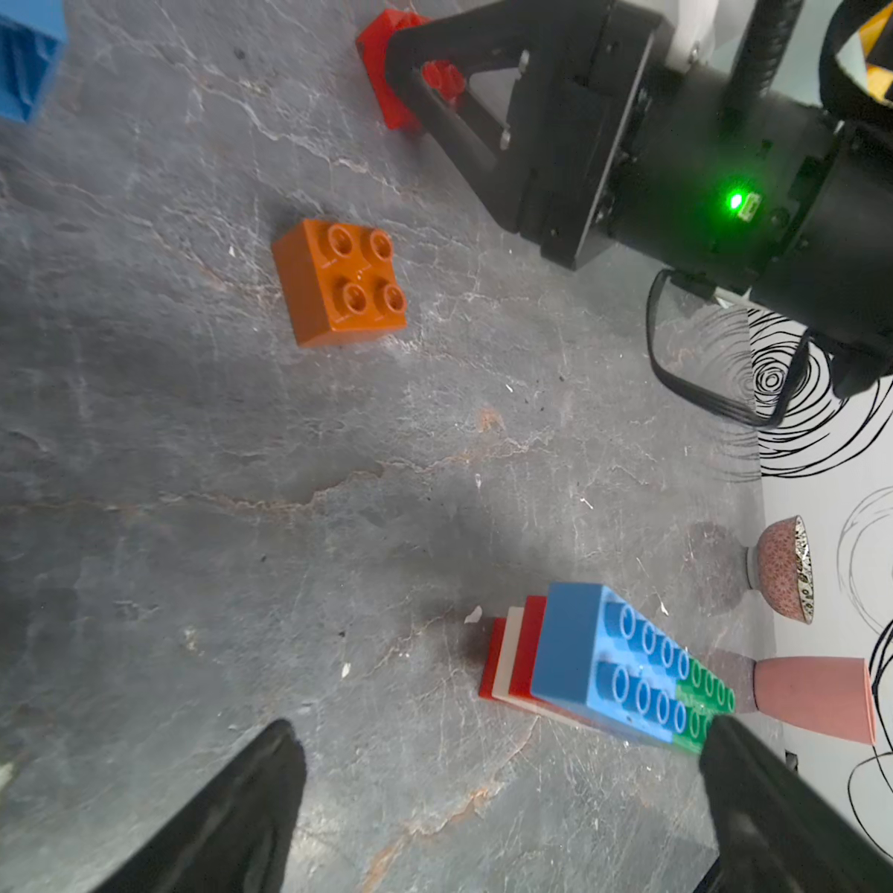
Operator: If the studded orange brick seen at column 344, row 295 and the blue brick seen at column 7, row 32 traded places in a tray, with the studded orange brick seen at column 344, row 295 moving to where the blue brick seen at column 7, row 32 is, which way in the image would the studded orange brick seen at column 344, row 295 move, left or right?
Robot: Left.
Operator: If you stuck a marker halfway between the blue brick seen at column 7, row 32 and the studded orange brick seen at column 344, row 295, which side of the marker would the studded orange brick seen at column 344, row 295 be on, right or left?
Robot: Right.
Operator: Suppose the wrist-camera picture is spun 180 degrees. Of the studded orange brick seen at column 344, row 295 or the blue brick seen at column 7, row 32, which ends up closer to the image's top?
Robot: The studded orange brick.
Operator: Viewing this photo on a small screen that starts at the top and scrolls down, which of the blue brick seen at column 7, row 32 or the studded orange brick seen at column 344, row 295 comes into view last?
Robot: The studded orange brick.
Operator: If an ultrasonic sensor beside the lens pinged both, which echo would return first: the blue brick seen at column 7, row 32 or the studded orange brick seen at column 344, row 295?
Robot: The blue brick.
